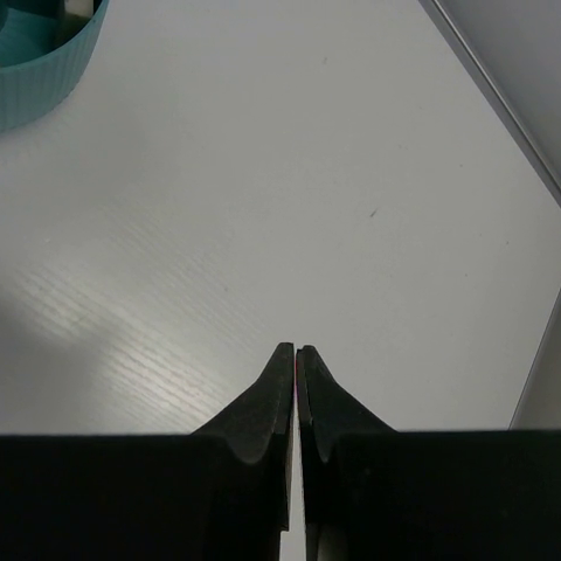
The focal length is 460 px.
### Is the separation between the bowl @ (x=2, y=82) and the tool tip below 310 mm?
Yes

